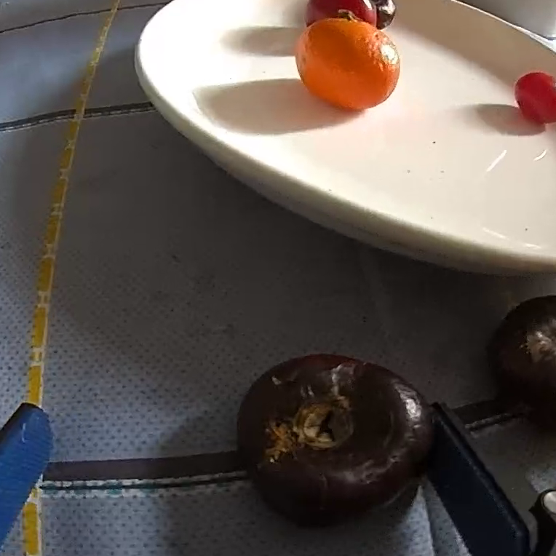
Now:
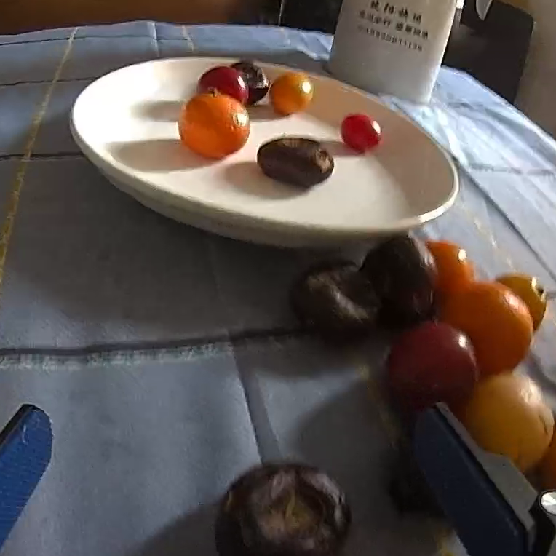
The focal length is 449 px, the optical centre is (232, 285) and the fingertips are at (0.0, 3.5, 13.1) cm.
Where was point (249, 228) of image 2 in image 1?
[426, 245]
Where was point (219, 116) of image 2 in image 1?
[361, 47]
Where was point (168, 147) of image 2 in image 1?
[279, 93]
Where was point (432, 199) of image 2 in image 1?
out of view
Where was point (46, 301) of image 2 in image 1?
[120, 373]
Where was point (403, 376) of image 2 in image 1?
out of view
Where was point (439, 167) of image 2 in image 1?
out of view
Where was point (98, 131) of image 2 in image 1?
[175, 74]
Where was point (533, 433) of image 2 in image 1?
out of view
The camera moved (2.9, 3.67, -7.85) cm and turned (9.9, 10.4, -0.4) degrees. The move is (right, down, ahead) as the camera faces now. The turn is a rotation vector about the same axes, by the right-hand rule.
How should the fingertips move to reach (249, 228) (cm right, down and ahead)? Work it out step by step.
In image 1: (426, 245)
Lens distortion: too large to triangulate
Depth ≈ 19.6 cm
Right of the camera = (x - centre x) · depth / focal length = (249 - 232) · 19.6 / 449 = 0.7 cm
Down from the camera = (y - centre y) · depth / focal length = (228 - 285) · 19.6 / 449 = -2.5 cm
From the fingertips = (right, down, depth) - fingertips = (0.7, -2.5, 19.6) - (0.0, 3.5, 13.1) = (0.7, -6.0, 6.5) cm
Between the fingers? no
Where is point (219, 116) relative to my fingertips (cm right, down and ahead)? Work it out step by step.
In image 1: (361, 47)
Lens distortion: too large to triangulate
Depth ≈ 25.7 cm
Right of the camera ≈ -0.8 cm
Down from the camera ≈ -10.2 cm
From the fingertips = (right, down, depth) - fingertips = (-0.8, -10.2, 25.7) - (0.0, 3.5, 13.1) = (-0.8, -13.7, 12.6) cm
Between the fingers? no
